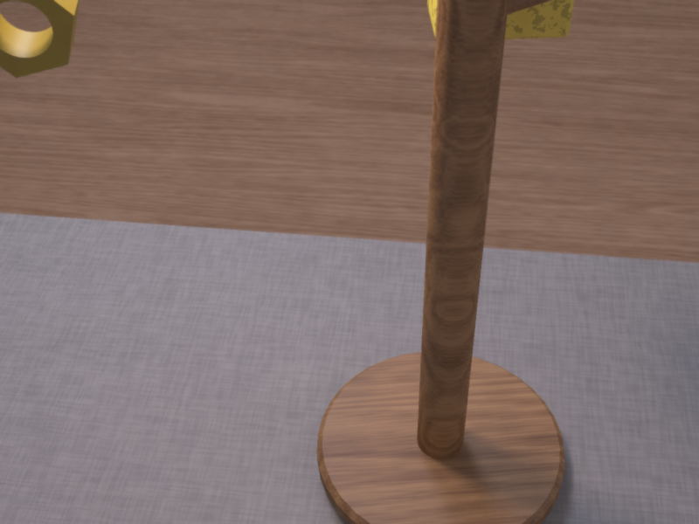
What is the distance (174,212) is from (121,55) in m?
0.662

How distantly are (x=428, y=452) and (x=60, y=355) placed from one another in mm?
233

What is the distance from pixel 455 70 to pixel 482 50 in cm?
1.2

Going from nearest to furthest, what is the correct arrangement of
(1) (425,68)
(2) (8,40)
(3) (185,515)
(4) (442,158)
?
1. (2) (8,40)
2. (4) (442,158)
3. (3) (185,515)
4. (1) (425,68)

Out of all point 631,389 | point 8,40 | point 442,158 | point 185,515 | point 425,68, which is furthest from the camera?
point 425,68

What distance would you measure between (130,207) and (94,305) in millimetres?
1367

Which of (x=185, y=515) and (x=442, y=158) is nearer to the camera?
(x=442, y=158)

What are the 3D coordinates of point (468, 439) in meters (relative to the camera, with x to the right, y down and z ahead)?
(0.063, 0.094, 0.500)

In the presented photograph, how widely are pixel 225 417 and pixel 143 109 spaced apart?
176.7 cm

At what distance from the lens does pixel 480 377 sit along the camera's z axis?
1.742 feet

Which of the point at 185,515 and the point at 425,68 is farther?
the point at 425,68

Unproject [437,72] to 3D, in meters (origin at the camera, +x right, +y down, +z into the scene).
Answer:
(0.032, -0.069, 0.344)

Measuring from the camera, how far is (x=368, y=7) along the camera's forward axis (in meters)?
2.536

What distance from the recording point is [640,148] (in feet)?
6.709

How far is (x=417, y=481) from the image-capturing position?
48.1 cm

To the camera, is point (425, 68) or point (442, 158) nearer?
point (442, 158)

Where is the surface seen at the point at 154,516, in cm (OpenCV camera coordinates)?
(-10.0, 13.1, 48.5)

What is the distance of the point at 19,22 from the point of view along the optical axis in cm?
251.3

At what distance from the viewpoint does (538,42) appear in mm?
2383

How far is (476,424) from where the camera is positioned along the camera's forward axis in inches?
19.97

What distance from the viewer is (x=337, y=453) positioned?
1.623 ft

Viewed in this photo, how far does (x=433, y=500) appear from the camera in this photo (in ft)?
1.551

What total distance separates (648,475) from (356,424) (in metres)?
0.157
